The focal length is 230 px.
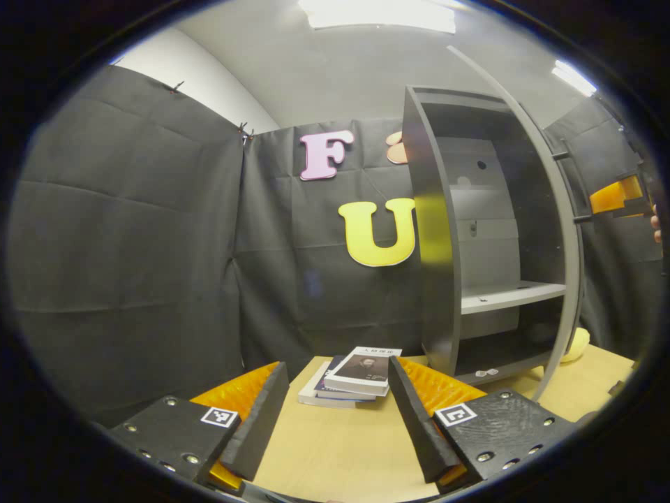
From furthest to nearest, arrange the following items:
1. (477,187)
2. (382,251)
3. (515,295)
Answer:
(382,251) > (477,187) > (515,295)

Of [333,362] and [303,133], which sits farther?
[303,133]

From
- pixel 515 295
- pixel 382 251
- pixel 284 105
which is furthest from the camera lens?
pixel 284 105

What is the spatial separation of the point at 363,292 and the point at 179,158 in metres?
1.091

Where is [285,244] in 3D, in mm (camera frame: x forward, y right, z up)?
(1000, -224, 38)

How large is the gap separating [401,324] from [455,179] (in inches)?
27.41

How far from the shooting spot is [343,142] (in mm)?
1053

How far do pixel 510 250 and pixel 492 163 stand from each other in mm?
389

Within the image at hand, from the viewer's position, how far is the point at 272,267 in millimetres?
987

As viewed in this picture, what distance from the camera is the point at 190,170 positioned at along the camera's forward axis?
0.818 m

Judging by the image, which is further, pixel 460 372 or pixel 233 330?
pixel 233 330

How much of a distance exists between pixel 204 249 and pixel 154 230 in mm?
250

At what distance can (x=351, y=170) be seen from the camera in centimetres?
102.2

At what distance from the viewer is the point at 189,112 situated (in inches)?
29.18

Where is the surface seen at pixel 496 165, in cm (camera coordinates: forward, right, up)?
(65.1, 63.9, 39.1)

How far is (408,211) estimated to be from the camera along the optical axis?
922 millimetres

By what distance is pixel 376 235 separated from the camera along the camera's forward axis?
3.119 feet

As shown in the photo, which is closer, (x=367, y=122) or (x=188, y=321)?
(x=188, y=321)

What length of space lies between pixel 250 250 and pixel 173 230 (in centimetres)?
38.5

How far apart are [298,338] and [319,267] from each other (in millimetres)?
395

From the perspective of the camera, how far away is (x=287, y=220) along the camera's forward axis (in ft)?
3.342

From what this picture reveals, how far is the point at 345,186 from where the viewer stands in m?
1.010

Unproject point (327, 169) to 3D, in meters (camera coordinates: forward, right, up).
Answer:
(1.035, -0.036, 0.460)
